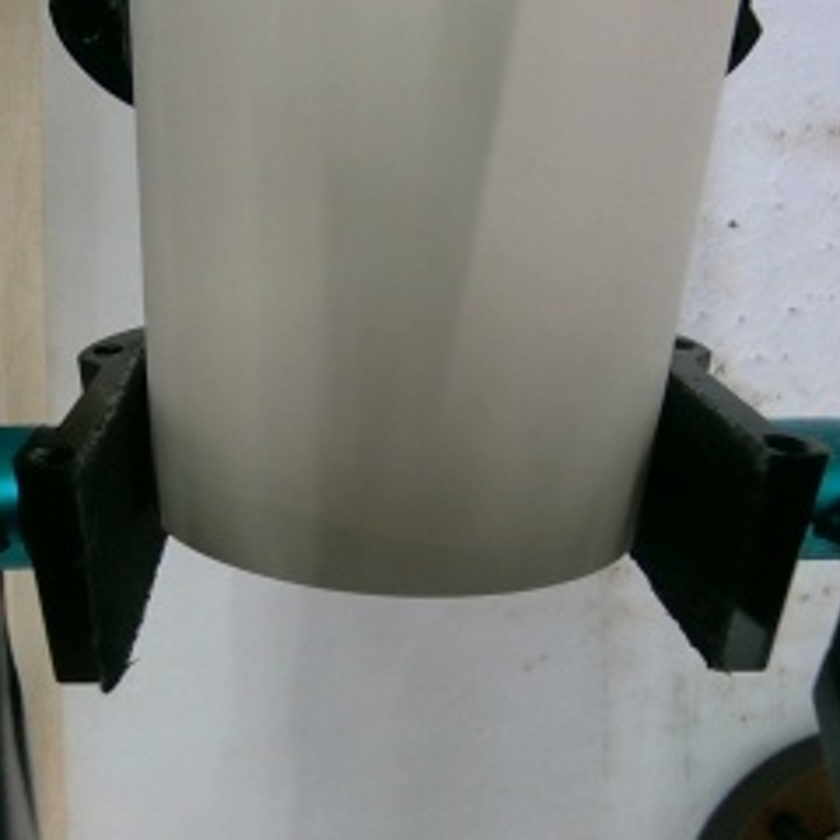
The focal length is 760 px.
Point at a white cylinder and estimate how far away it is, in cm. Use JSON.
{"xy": [425, 159], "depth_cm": 5.8}
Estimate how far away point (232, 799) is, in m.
0.195
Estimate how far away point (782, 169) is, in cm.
20.4
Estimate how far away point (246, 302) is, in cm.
6.5
